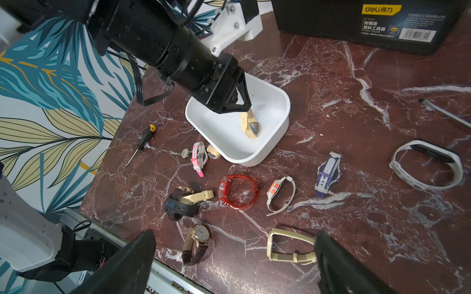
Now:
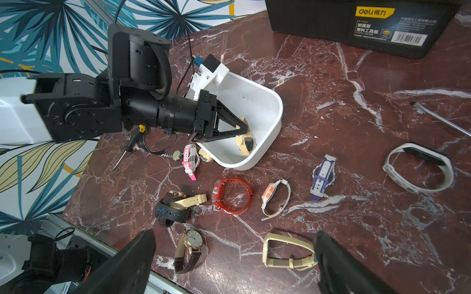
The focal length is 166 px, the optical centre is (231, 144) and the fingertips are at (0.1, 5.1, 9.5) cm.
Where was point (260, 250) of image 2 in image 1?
[265, 245]
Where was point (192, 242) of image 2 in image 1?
[199, 236]
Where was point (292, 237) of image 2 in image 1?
[296, 233]
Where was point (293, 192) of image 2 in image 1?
[297, 189]
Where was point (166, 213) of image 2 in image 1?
[175, 207]
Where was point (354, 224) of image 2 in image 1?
[359, 221]
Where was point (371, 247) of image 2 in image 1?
[376, 243]
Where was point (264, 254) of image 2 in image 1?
[268, 248]
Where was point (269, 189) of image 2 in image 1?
[274, 186]
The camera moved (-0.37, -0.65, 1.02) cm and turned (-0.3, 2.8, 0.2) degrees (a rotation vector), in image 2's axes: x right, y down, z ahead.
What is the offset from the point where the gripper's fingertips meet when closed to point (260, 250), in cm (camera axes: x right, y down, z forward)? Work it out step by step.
Same point in image 1: (265, 245)
Lens distortion: small
Without the rotation = (265, 245) rotated by (0.3, -2.8, -0.2) degrees = (257, 243)
Disparity in y = 243 - 250 = -7 px, too small to triangulate
Depth by eye ≈ 28.1 cm
Right of the camera ≈ 5.0 cm
Down from the camera ≈ 16.8 cm
Offset = (right, down, depth) - fingertips = (5.0, 16.8, 28.1) - (0.1, 5.1, 9.5) = (4.9, 11.7, 18.6) cm
Would closing now pinch that exact spot? no
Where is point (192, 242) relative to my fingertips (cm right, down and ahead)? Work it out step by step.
Same point in image 1: (199, 236)
Lens distortion: small
Without the rotation = (199, 236) rotated by (0.3, -2.8, -0.2) degrees = (191, 236)
Disparity in y = 236 - 242 = -6 px, too small to triangulate
Depth by eye ≈ 30.1 cm
Right of the camera ≈ -7.0 cm
Down from the camera ≈ 16.7 cm
Offset = (right, down, depth) - fingertips = (-7.0, 16.7, 30.1) - (0.1, 5.1, 9.5) = (-7.1, 11.6, 20.6) cm
Would closing now pinch that exact spot? no
